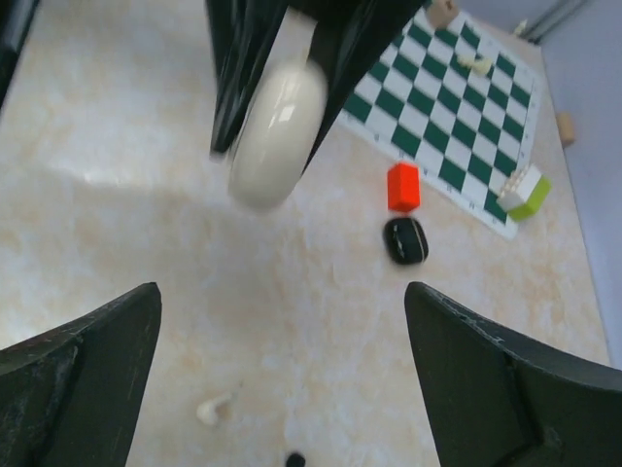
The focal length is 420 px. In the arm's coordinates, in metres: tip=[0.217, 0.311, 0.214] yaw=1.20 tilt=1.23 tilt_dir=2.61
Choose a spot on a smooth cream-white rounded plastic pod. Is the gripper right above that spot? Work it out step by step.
Smooth cream-white rounded plastic pod: at (272, 145)
Where the gripper would land: (174, 342)
Error right in the picture: about -0.014 m, after correcting for the viewing angle (in raw pixels, the point is right of the landing spot)
Error up in the picture: about 0.043 m
Picture right, in the arm's axes = (cos(yaw), sin(yaw)) = (cos(1.20), sin(1.20)) = (0.362, 0.932)
Picture up, in the arm's axes = (-sin(yaw), cos(yaw)) = (-0.932, 0.362)
Move = error right * picture right + error up * picture up = -0.014 * (0.362, 0.932) + 0.043 * (-0.932, 0.362) = (-0.045, 0.003) m
Target = tip + move = (0.217, 0.311) + (-0.045, 0.003) = (0.172, 0.314) m
Distance to move = sqrt((-0.045)^2 + 0.003^2) = 0.045 m
Lined up (within 0.02 m)? 0.045 >= 0.02, so no
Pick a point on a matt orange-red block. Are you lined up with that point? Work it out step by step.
Matt orange-red block: at (401, 177)
Where the gripper would land: (174, 342)
Error right in the picture: about 0.220 m
Error up in the picture: about 0.179 m
Picture right, in the arm's axes = (cos(yaw), sin(yaw)) = (cos(1.20), sin(1.20)) = (0.362, 0.932)
Picture up, in the arm's axes = (-sin(yaw), cos(yaw)) = (-0.932, 0.362)
Move = error right * picture right + error up * picture up = 0.220 * (0.362, 0.932) + 0.179 * (-0.932, 0.362) = (-0.087, 0.270) m
Target = tip + move = (0.217, 0.311) + (-0.087, 0.270) = (0.130, 0.581) m
Distance to move = sqrt((-0.087)^2 + 0.270^2) = 0.284 m
Lined up (within 0.02 m)? 0.284 >= 0.02, so no
